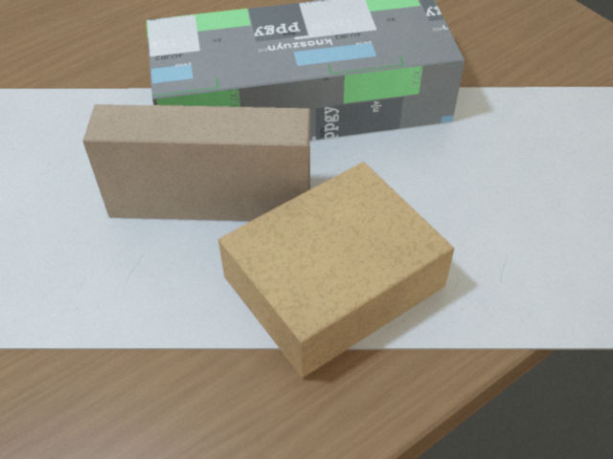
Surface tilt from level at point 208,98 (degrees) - 90°
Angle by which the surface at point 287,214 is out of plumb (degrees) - 90°
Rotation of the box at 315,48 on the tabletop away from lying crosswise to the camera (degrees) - 10°
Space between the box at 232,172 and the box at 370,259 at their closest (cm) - 0.5 centimeters
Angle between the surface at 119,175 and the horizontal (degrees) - 90°
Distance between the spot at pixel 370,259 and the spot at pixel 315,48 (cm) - 15.1 centimeters
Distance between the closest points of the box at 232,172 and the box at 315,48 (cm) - 1.9 centimeters
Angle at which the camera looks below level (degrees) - 51°
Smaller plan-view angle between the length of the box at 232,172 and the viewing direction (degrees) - 87°
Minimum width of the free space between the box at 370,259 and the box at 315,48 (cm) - 5.6 centimeters
